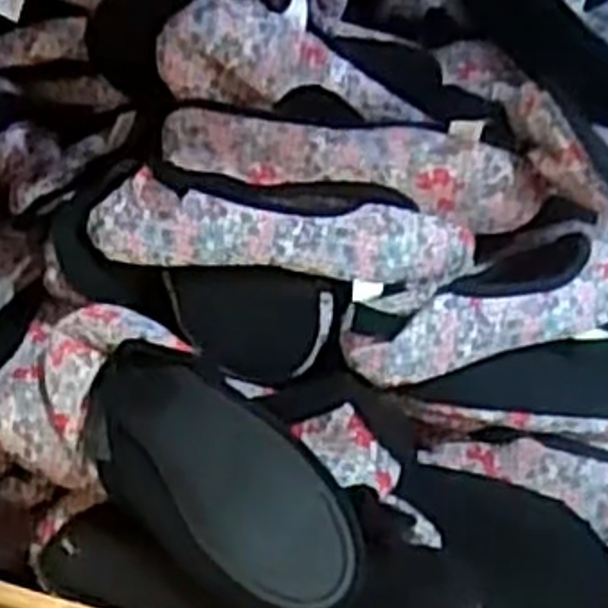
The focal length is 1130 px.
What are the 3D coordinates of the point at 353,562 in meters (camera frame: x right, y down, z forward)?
(0.029, 0.151, 0.655)

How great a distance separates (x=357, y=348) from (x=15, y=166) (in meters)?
0.303

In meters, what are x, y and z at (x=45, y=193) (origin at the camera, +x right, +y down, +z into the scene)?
(-0.188, -0.080, 0.829)

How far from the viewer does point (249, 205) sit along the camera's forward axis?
766mm

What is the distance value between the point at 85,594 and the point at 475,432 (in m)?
0.289

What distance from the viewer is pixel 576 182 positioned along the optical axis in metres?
0.751

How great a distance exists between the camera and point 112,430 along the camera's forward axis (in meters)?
0.680

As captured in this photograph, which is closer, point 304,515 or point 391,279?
point 304,515

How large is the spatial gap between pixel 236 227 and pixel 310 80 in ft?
0.391

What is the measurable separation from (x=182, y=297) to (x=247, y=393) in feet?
0.324

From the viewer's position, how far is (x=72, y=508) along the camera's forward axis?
0.724 m

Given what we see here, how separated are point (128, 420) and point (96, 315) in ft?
0.273

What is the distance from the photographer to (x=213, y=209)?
0.763m

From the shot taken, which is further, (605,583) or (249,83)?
(249,83)

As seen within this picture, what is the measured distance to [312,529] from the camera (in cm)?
65.8

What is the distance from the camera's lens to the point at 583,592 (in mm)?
699

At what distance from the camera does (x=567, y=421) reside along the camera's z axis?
783mm

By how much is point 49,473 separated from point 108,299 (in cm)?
13.7

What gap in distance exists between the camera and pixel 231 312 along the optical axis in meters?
0.777

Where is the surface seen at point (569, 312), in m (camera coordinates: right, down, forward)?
(0.186, 0.007, 0.812)
